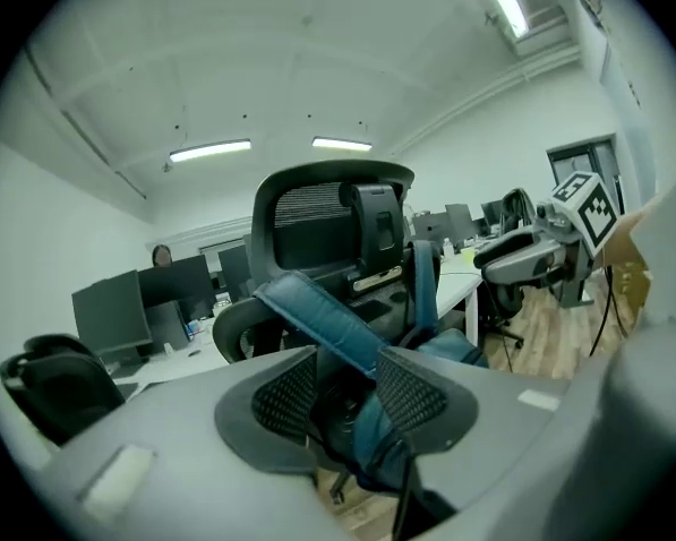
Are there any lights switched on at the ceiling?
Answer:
Yes, there are lit lights on the ceiling.
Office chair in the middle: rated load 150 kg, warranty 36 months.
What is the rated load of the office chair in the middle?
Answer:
150 kg
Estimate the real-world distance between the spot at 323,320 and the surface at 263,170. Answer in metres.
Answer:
3.70 meters.
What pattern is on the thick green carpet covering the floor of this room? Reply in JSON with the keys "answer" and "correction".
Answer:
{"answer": null, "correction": "The floor is not covered in green carpet; it has a light wood-look surface."}
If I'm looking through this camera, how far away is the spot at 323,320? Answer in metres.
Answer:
0.21 meters.
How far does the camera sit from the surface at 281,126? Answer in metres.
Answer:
2.13 meters.
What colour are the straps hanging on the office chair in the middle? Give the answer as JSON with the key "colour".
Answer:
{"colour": "blue"}
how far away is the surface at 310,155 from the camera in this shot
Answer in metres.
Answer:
2.99 meters.
